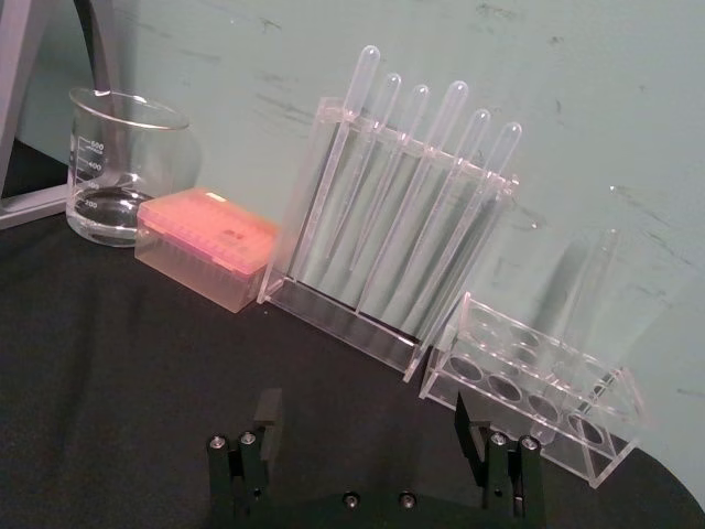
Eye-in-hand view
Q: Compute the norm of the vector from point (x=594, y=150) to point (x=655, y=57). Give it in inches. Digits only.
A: 2.7
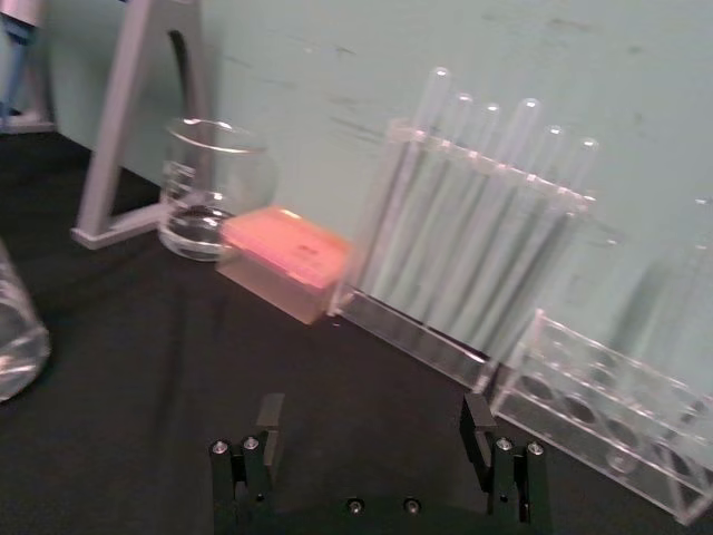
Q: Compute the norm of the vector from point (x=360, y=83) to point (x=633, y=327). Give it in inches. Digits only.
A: 12.6
